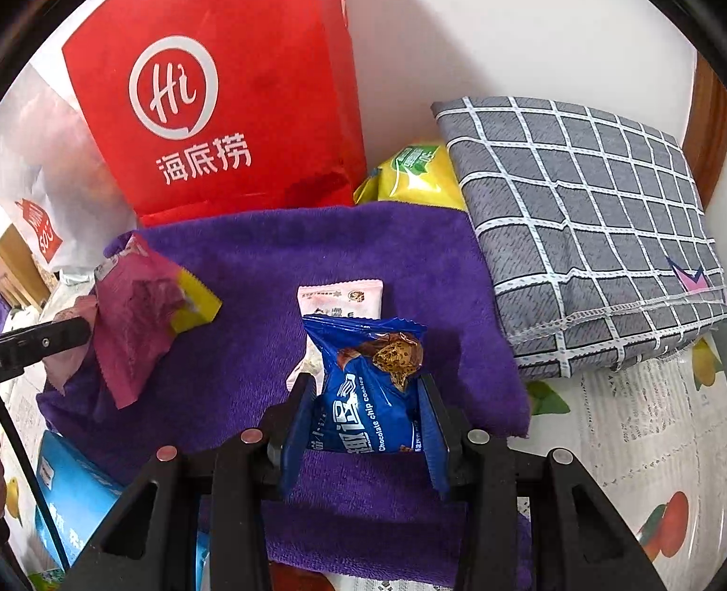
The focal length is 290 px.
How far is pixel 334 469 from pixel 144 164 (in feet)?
0.873

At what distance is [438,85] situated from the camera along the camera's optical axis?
0.219 m

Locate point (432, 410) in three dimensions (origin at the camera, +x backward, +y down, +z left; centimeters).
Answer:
(-8.8, 3.7, -2.3)

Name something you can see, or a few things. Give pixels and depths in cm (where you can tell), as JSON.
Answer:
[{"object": "blue box", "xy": [72, 496]}, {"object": "purple towel", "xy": [313, 250], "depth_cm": 20.9}, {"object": "blue chocolate chip cookie packet", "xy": [369, 387], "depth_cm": 10.2}, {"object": "yellow snack bag", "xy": [416, 180], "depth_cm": 19.8}, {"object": "pale pink packet", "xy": [341, 298], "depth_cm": 17.4}, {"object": "folded grey checked cloth", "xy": [586, 213], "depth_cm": 16.2}]

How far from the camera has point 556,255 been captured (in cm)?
14.4

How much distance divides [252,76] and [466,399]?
21.0cm

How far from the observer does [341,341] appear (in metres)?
0.116

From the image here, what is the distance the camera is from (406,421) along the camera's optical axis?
98mm

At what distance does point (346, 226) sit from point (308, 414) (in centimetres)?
13.8

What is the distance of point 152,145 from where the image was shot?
0.161 metres

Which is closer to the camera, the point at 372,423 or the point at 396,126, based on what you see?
the point at 372,423

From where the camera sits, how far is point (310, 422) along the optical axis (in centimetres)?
9.6

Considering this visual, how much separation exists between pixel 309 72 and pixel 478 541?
20.8 cm

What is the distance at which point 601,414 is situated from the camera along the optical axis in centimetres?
11.9

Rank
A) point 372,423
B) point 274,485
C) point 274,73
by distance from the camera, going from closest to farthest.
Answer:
point 274,485, point 372,423, point 274,73

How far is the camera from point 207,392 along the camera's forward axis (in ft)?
0.499

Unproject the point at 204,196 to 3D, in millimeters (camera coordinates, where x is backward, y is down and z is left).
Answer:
(-203, -83, 130)

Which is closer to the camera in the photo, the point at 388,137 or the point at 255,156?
the point at 255,156
